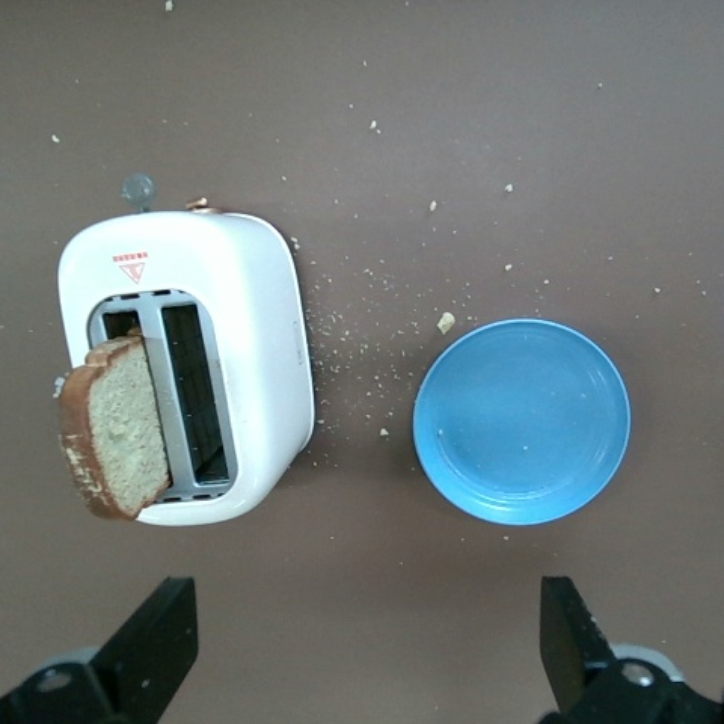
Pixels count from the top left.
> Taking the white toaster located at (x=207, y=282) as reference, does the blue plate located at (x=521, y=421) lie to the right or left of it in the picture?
right
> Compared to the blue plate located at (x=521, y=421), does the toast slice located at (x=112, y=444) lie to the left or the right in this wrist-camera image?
left
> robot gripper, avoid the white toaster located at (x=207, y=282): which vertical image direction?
down
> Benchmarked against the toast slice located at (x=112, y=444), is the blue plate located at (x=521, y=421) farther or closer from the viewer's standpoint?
farther
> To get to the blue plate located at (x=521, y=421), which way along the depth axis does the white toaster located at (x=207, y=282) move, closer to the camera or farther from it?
farther
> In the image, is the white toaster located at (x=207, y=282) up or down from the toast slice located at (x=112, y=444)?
up
